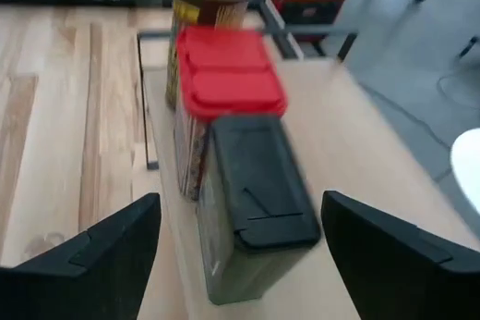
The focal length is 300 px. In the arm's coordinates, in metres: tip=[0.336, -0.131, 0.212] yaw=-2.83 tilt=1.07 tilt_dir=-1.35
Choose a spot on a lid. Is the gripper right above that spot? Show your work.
Lid: at (268, 199)
Going straight down, the gripper lands at: (245, 206)
Gap right in the image ≈ 0.006 m
Gap up in the image ≈ -0.001 m
Image right, in the arm's axes = (cos(yaw), sin(yaw)) = (cos(-2.83), sin(-2.83)) = (-0.952, -0.307)
Image up, in the arm's axes = (-sin(yaw), cos(yaw)) = (0.307, -0.952)
Move = gap right × image right + gap up × image up = 0.006 × (-0.952, -0.307) + (-0.001) × (0.307, -0.952) = (-0.006, -0.001) m
Goal = tip + move = (0.336, -0.131) + (-0.006, -0.001) = (0.330, -0.132) m
Distance to move = √((-0.006)² + (-0.001)²) = 0.006 m
Lined up (within 0.02 m)? 0.006 < 0.02, so yes
